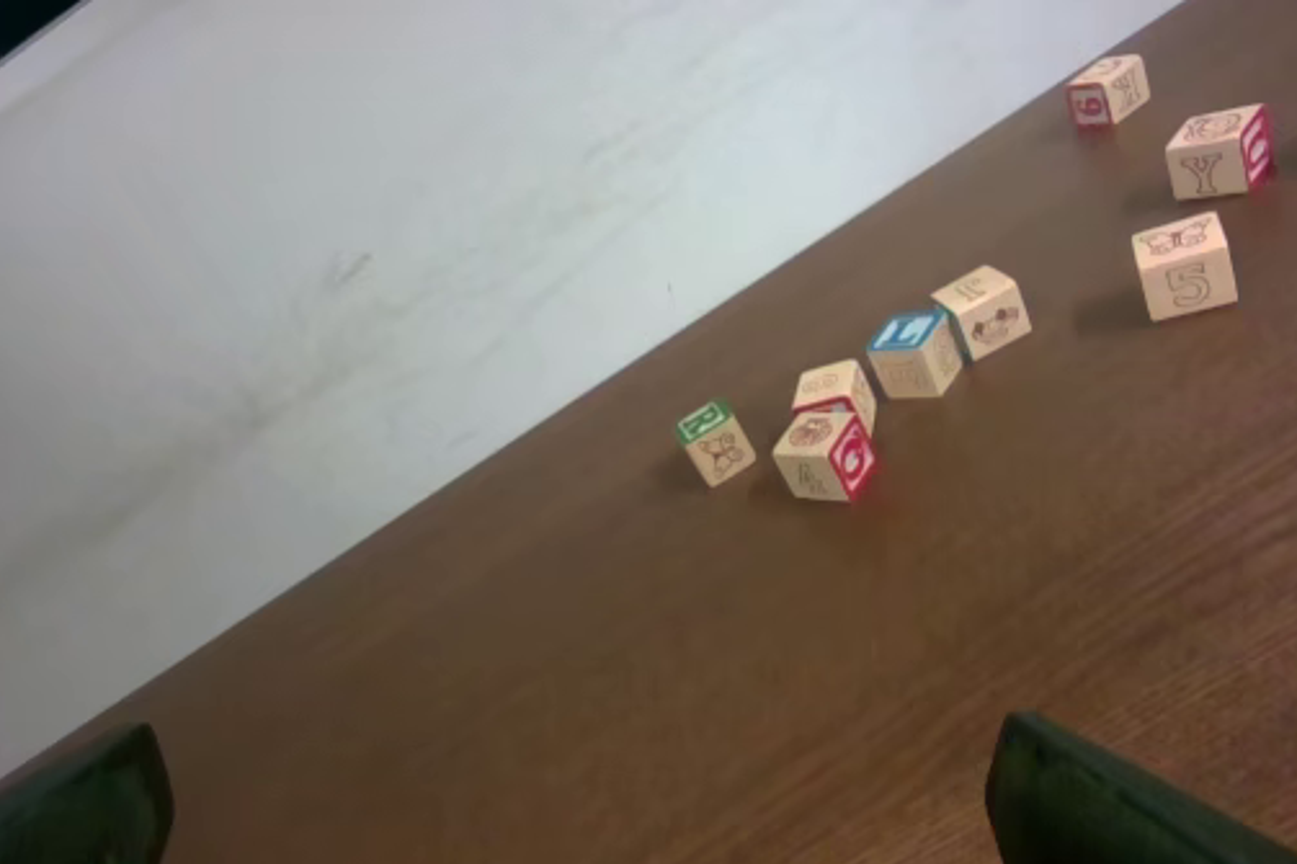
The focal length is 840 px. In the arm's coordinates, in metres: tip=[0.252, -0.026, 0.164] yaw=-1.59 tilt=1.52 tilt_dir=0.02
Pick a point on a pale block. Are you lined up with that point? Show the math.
Pale block: at (1182, 254)
Going straight down, the gripper lands: below the picture
Offset right in the picture: about 0.201 m
Offset up in the picture: about 0.273 m
Picture right, in the arm's axes = (cos(yaw), sin(yaw)) = (cos(-1.59), sin(-1.59)) = (-0.019, -1.000)
Picture up, in the arm's axes = (-sin(yaw), cos(yaw)) = (1.000, -0.019)
Move = offset right * picture right + offset up * picture up = 0.201 * (-0.019, -1.000) + 0.273 * (1.000, -0.019) = (0.269, -0.206) m
Goal = tip + move = (0.252, -0.026) + (0.269, -0.206) = (0.521, -0.232) m
Distance to move = sqrt(0.269^2 + (-0.206)^2) = 0.339 m
Lined up (within 0.02 m)? 0.339 >= 0.02, so no
